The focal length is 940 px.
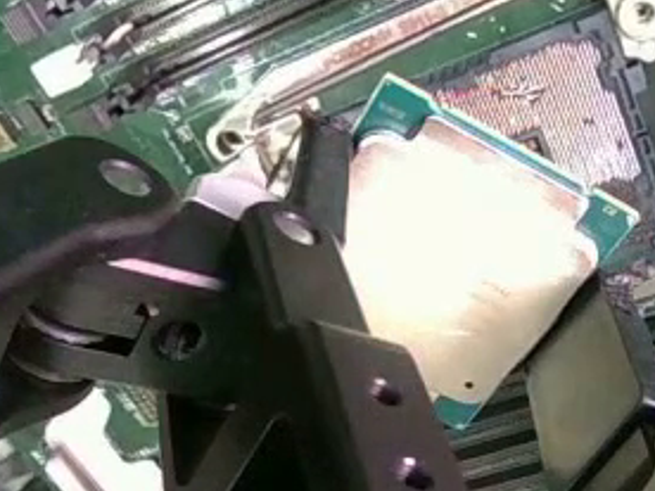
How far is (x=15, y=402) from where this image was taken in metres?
0.10

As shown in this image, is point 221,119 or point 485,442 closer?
point 221,119

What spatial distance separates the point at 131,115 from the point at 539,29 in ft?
0.27

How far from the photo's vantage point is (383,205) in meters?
0.14

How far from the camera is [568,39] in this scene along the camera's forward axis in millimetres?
169

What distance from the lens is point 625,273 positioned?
0.635 feet

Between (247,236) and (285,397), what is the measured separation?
0.03 metres

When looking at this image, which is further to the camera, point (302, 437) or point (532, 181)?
point (532, 181)

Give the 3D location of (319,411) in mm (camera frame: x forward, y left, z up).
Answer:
(80, 1, -14)

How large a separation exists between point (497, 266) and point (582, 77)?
0.158 ft

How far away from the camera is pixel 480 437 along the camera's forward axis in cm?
22.0

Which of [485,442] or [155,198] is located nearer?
[155,198]

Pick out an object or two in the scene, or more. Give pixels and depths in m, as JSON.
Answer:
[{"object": "cpu", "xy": [504, 226], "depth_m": 0.143}]

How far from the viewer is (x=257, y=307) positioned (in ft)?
0.32

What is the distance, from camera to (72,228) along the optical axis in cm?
9.3

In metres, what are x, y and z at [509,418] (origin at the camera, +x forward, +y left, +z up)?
(0.216, -0.043, -0.041)

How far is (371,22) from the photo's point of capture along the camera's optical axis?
0.17 m

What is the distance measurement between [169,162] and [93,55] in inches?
1.25
